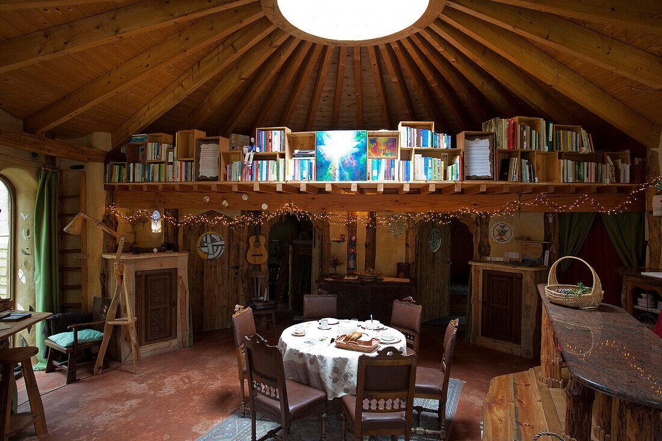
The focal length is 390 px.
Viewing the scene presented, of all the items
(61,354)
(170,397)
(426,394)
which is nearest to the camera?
(426,394)

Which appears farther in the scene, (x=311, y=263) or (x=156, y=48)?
(x=311, y=263)

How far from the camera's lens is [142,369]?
5277 millimetres

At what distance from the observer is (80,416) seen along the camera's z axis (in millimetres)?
4027

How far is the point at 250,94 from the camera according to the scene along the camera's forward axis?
539 centimetres

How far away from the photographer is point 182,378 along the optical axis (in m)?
5.02

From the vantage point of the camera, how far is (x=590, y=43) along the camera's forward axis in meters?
3.41

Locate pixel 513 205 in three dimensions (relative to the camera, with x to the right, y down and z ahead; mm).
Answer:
(2576, -213, 5453)

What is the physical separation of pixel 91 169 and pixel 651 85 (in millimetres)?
6728

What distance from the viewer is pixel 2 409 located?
3359mm

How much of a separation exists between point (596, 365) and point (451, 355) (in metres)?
1.96

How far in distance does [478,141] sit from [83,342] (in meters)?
5.71

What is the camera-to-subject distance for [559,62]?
4.05m

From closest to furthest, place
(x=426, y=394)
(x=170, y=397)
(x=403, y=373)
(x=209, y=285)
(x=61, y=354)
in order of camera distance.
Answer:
(x=403, y=373), (x=426, y=394), (x=170, y=397), (x=61, y=354), (x=209, y=285)

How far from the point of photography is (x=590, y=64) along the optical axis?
12.9ft

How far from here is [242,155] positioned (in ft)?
17.3

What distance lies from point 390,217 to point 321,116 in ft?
7.72

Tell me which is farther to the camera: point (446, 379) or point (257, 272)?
point (257, 272)

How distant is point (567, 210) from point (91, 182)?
6768 millimetres

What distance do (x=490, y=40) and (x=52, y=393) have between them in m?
6.13

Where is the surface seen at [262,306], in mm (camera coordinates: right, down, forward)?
(-1190, 1486, 6656)

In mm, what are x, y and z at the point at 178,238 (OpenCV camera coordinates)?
(-2684, 318, 6781)

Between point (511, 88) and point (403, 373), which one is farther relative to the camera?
point (511, 88)
